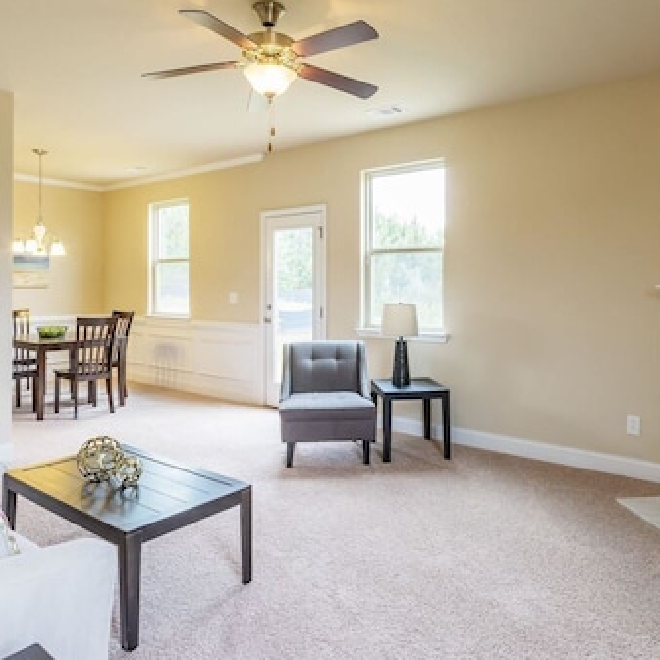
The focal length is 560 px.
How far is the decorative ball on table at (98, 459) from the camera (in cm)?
241.2
